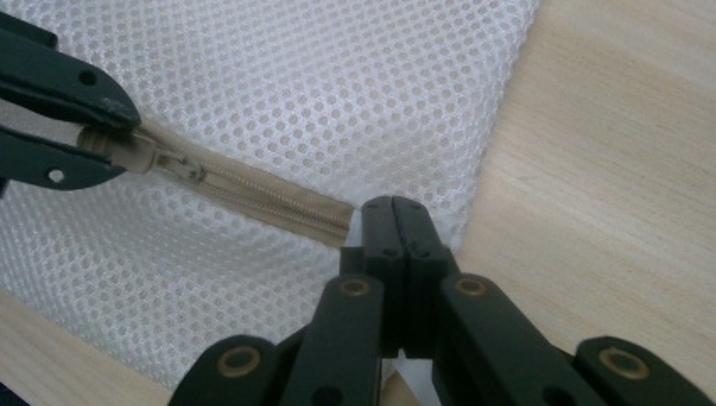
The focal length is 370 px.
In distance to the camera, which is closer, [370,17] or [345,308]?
[345,308]

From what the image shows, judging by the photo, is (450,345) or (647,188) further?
(647,188)

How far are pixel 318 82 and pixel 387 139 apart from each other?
30mm

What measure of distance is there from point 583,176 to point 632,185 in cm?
1.4

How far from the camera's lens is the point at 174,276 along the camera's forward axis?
0.118 m

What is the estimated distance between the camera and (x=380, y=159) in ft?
0.374

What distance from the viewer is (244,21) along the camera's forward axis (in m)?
0.128

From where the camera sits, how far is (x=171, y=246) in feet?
0.391

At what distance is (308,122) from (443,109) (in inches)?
1.67

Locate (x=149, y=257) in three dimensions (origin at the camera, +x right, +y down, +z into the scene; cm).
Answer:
(-6.8, 1.8, 12.0)

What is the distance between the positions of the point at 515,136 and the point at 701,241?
6.0 centimetres

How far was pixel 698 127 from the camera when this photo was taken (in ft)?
0.354

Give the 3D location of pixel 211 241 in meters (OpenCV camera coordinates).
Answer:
(-0.047, 0.012, 0.118)

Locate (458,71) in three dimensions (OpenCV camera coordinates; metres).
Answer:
(0.031, -0.041, 0.114)

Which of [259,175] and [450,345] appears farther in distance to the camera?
[259,175]

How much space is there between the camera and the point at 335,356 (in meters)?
0.050

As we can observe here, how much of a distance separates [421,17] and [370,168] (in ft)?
0.175

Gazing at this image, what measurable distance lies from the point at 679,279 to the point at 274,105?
0.436 feet

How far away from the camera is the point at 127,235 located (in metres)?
0.122

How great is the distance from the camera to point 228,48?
0.415 ft

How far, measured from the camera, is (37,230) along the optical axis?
0.411 feet
